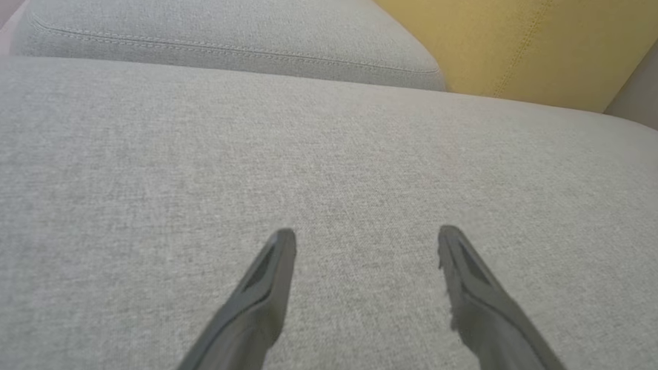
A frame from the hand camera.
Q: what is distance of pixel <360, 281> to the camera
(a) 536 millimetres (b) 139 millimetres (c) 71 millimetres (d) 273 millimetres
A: b
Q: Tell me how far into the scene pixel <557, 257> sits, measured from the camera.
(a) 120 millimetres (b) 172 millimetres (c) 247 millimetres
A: b
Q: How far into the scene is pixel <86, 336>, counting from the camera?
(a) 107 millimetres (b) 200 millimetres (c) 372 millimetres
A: a
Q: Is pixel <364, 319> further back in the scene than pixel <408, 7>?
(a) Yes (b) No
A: b
